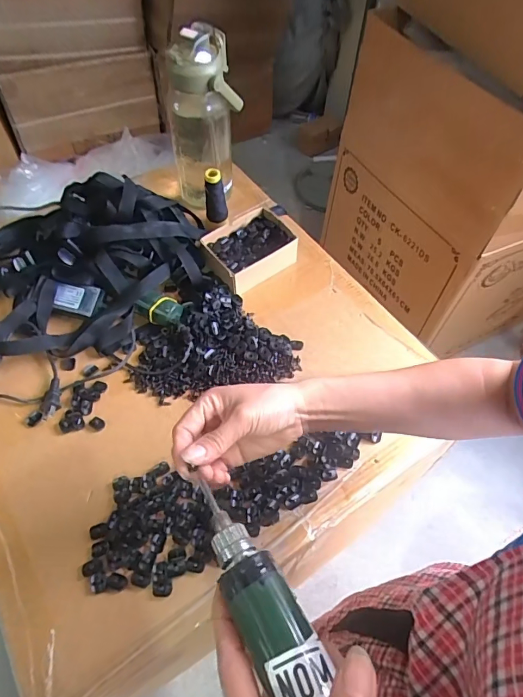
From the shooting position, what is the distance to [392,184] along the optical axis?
1246 mm

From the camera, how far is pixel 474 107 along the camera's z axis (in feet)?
2.968

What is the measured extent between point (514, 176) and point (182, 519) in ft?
3.151

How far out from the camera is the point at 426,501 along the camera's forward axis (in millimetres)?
1333

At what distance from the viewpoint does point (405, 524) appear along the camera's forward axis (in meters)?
1.316

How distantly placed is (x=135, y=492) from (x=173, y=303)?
0.269 m

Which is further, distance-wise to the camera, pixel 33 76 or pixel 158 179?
pixel 33 76

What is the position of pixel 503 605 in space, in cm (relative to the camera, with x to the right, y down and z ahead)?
(11.5, 12.3, 20.5)

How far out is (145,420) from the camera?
56.1 centimetres

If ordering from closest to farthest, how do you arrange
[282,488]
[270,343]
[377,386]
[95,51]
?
[377,386] < [282,488] < [270,343] < [95,51]

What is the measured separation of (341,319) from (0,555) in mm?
515

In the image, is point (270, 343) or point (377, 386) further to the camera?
point (270, 343)

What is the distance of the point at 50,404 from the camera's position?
1.767 feet

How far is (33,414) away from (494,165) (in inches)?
40.01

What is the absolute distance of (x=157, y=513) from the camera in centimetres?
48.0

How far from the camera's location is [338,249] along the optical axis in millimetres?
1601

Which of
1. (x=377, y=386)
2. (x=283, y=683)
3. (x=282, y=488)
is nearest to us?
(x=283, y=683)

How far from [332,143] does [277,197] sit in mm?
427

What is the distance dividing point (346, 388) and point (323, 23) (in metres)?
2.287

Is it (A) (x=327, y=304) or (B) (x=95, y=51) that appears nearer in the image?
(A) (x=327, y=304)

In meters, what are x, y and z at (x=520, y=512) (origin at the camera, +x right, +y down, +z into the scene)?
(0.808, 0.514, 1.347)

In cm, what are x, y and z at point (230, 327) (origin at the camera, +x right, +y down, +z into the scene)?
(-4.6, -3.1, 63.0)

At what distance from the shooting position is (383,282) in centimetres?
145.4
